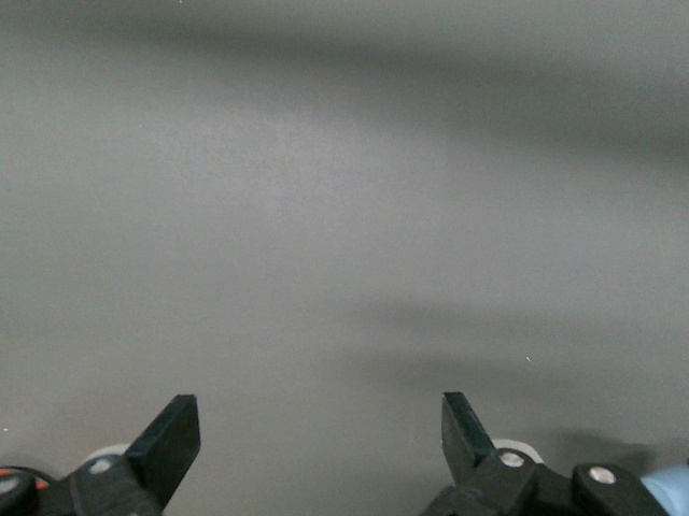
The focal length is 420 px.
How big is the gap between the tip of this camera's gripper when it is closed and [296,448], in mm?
450

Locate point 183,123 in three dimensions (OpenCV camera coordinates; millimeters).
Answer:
(-208, -177, 525)

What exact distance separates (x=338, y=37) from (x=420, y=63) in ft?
0.344

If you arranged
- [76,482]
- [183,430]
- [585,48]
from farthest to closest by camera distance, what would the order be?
1. [585,48]
2. [183,430]
3. [76,482]

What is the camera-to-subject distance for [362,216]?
529 millimetres

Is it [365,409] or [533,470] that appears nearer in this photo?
[533,470]

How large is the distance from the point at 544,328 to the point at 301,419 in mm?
341

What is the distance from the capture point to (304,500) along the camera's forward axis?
1.889 feet

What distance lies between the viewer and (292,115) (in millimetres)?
518

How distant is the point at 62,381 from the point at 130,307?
147 millimetres

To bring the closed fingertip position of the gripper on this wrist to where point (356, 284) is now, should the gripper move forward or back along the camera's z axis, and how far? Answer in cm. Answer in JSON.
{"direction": "forward", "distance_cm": 37.4}

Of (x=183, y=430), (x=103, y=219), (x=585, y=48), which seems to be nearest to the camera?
(x=183, y=430)

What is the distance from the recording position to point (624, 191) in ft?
1.680

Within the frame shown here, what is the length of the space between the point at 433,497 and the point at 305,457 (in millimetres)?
183

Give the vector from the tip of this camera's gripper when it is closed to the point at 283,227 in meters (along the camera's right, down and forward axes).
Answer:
(-0.072, -0.107, 0.370)

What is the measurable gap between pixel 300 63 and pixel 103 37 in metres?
0.250

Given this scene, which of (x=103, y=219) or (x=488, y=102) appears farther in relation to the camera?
(x=103, y=219)

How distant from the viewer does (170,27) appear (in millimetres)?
512

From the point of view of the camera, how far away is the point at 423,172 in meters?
0.519

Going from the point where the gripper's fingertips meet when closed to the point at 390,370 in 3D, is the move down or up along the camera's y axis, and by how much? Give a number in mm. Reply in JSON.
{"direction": "down", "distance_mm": 80}

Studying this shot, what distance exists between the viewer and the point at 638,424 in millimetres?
543

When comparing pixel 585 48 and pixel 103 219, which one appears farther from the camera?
pixel 103 219

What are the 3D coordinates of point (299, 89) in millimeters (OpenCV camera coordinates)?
(-59, -214, 514)

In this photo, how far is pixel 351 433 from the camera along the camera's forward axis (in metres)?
0.561

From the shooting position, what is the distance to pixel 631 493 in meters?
0.091

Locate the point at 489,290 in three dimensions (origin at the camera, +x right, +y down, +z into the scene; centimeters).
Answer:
(18.1, 3.6, 53.2)

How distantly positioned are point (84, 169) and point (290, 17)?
326 millimetres
